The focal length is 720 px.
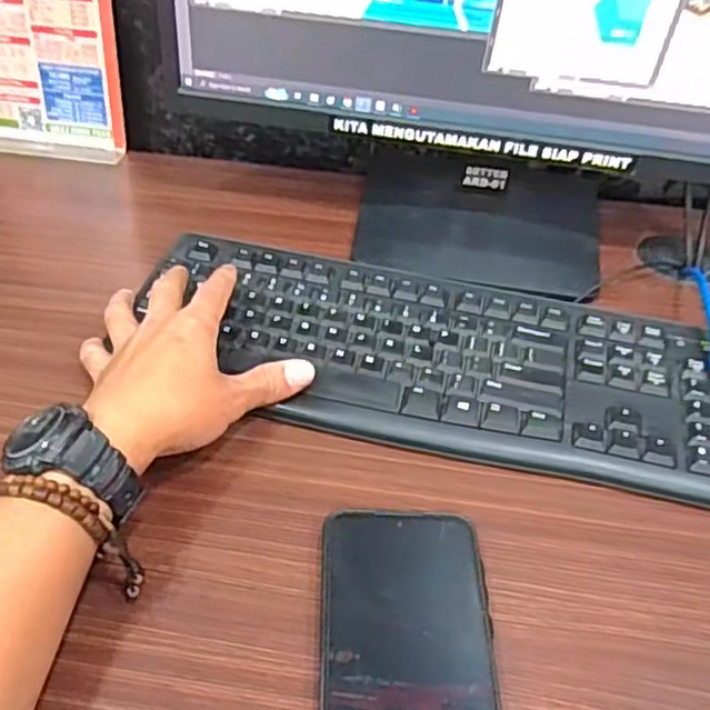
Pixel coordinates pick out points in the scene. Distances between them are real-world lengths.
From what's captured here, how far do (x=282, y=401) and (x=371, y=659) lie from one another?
0.534ft

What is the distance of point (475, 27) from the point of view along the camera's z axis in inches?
20.02

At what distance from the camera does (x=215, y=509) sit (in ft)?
1.273

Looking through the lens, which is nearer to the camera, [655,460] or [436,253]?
[655,460]

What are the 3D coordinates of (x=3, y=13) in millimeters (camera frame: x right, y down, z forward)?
(-301, -285, 625)

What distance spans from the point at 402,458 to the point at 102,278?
0.280 meters

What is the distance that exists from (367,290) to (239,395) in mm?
147

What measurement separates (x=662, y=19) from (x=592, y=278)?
0.172 m

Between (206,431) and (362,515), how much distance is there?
95mm

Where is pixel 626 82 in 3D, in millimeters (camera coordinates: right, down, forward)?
(177, -176, 516)

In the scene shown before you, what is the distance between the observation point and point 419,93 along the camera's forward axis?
21.35 inches

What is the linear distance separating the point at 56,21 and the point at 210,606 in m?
0.524

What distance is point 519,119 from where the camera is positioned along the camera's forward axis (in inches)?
21.15

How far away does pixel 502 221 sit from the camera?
59.9cm

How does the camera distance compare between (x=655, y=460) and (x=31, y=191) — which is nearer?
(x=655, y=460)

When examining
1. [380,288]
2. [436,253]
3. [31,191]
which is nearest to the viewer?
[380,288]

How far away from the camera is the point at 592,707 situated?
1.064 feet

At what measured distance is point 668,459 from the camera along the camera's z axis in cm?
42.0

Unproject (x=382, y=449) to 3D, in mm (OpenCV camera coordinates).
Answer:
(15, 59, 431)

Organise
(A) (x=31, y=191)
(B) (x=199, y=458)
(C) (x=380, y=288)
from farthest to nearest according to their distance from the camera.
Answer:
1. (A) (x=31, y=191)
2. (C) (x=380, y=288)
3. (B) (x=199, y=458)

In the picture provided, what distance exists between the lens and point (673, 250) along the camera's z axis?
0.616 m

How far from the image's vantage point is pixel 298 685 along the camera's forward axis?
0.317 meters
